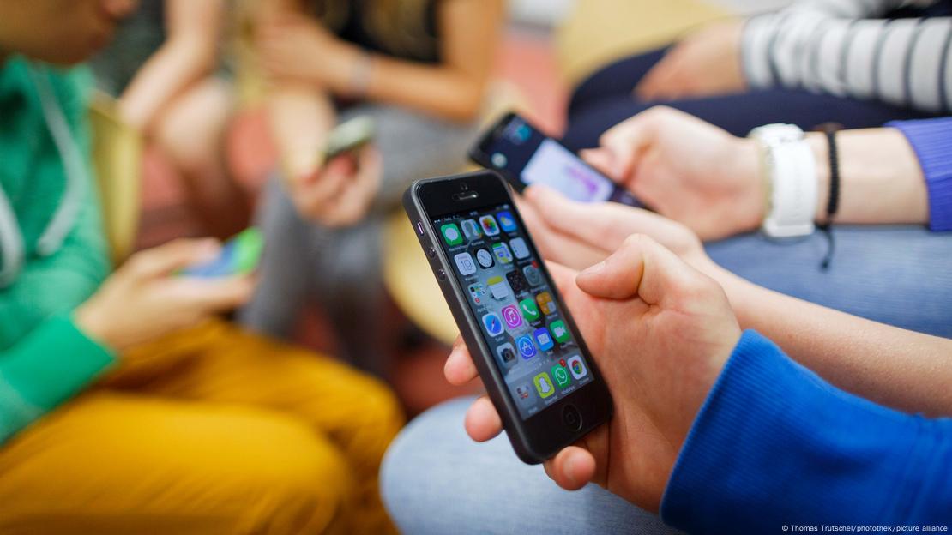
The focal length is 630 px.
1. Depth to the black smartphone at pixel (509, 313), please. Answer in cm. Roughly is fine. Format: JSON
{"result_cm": 27}
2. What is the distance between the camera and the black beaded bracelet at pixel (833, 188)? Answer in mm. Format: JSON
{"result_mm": 305}
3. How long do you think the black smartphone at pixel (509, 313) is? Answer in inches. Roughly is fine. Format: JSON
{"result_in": 5}
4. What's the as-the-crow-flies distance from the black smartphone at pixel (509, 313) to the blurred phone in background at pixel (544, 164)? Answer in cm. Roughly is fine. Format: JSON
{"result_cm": 10}
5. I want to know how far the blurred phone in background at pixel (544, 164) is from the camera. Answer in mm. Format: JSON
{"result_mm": 332}
